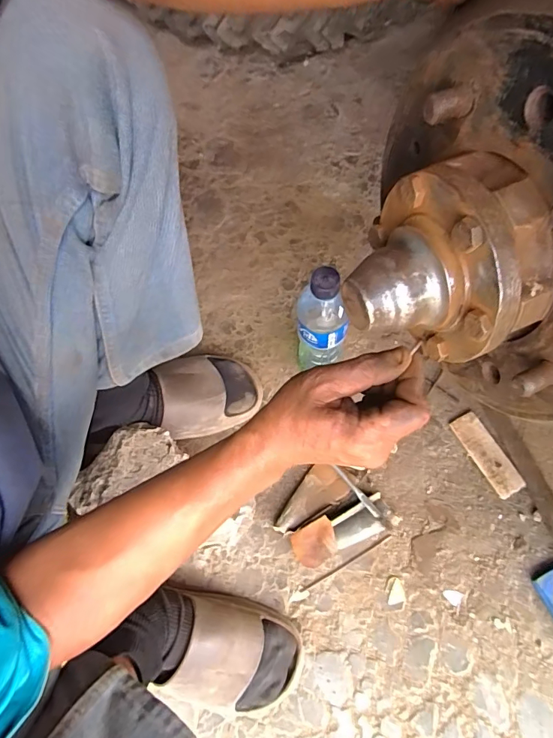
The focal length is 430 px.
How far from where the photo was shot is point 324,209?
82.2 centimetres

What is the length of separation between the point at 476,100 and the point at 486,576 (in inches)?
21.78

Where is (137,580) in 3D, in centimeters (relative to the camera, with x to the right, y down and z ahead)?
(-10.0, 15.4, 30.5)

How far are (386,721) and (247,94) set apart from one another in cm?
109.9

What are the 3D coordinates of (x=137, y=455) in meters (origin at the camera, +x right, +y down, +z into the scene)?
(-0.173, 0.110, 0.541)

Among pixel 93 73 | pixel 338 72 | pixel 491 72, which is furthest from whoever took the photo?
pixel 338 72

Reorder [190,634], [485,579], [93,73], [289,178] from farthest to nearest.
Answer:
[289,178] > [485,579] > [190,634] > [93,73]

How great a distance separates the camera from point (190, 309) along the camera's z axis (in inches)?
20.07

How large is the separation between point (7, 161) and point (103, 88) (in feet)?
0.256

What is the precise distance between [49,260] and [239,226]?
513 mm

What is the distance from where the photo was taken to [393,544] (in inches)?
22.64

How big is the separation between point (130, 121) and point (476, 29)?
21.9 centimetres

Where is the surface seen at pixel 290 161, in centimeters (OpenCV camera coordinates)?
(2.9, -39.5, 86.9)

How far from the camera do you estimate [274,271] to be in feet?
2.528

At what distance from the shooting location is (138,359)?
0.511 meters

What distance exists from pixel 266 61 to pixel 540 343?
96.1cm

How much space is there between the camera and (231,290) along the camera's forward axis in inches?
29.91

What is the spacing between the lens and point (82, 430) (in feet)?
1.513

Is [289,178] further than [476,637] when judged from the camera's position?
Yes

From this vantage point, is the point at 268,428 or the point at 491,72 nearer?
the point at 491,72

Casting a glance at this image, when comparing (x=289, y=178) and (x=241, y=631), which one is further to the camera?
(x=289, y=178)

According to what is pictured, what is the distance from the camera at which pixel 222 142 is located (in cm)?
88.1

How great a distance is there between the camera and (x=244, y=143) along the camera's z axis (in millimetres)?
883
